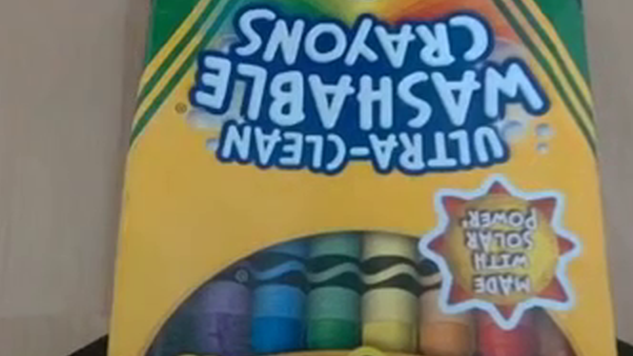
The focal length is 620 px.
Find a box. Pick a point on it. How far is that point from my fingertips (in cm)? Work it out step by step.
Where the fingertips would meet: pixel (344, 343), depth: about 10.9 cm
Box: pixel (361, 178), depth: about 9.1 cm
Forward = object depth - fingertip depth = 9.1 - 10.9 = -1.8 cm
Right of the fingertips: about 0.1 cm
Down from the fingertips: about -2.7 cm
Straight-line distance = sqrt(forward^2 + right^2 + down^2) = sqrt((-1.8)^2 + 0.1^2 + (-2.7)^2) = 3.2 cm
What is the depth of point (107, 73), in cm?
12.8
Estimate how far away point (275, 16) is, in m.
0.099
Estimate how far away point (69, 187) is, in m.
0.121
